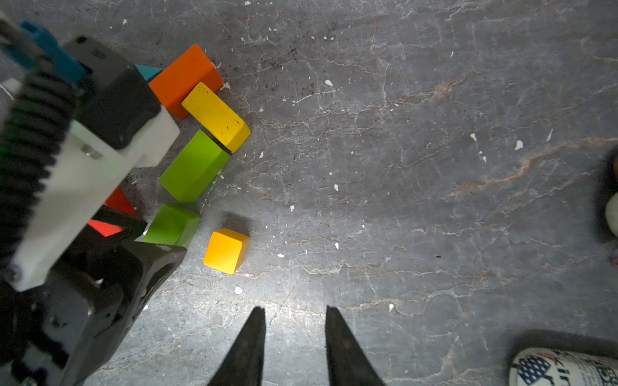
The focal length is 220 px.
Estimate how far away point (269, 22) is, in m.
0.236
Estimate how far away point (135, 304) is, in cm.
12.3
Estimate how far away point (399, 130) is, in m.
0.229
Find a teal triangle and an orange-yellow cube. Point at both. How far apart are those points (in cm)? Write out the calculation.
Teal triangle: pixel (155, 71), depth: about 20.5 cm
Orange-yellow cube: pixel (228, 244), depth: about 19.6 cm
Offset across the image: about 16.7 cm
Depth offset = 20.5 - 19.6 = 0.9 cm
Distance = sqrt(offset across the image^2 + depth offset^2) = sqrt(16.7^2 + 0.9^2) = 16.7 cm
